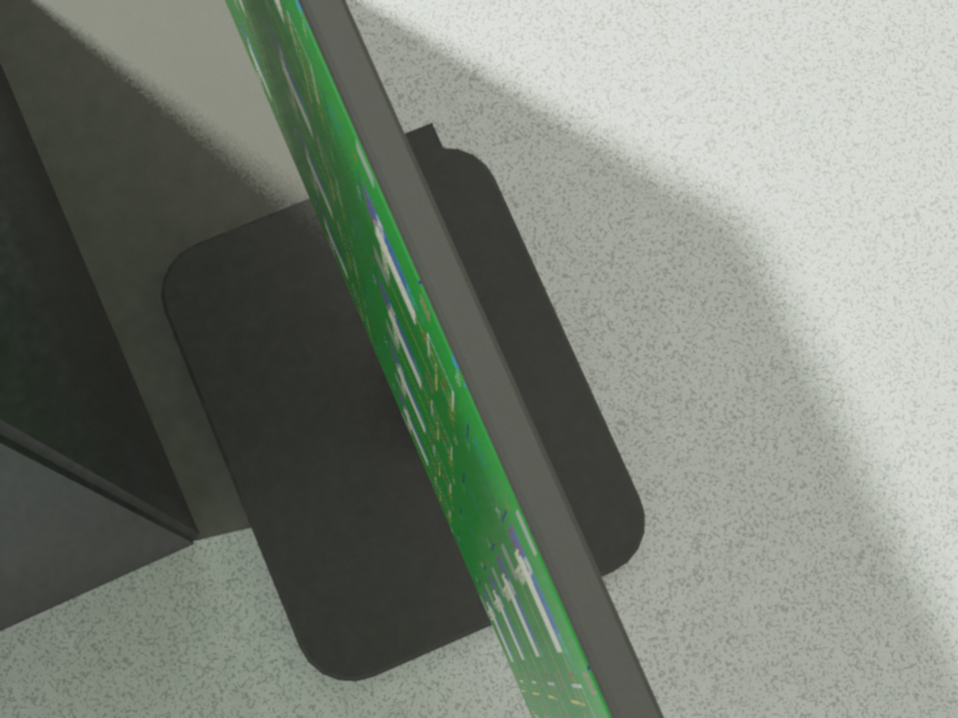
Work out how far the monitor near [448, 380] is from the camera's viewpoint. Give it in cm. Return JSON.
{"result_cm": 32.1}
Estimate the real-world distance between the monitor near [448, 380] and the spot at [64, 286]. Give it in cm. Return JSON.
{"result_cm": 34.2}
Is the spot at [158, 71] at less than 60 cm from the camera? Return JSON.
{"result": false}
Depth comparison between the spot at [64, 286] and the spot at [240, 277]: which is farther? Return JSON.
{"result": "spot at [240, 277]"}
